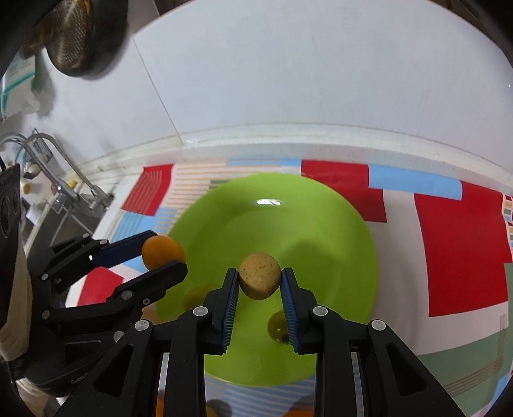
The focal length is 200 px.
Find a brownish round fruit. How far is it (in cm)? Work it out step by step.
Pixel: (259, 271)
Edges: (239, 276), (281, 276)
Size in the image = 281 − 239 = 42 px
Real size ≈ 2.3 cm
Depth = focal length × real size ÷ size in the image = 200 × 2.3 ÷ 42 = 11.0 cm
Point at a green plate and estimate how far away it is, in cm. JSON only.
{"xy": [294, 219], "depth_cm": 20.3}
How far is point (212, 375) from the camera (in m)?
0.121
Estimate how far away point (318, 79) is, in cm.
16.3
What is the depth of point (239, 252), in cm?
19.9
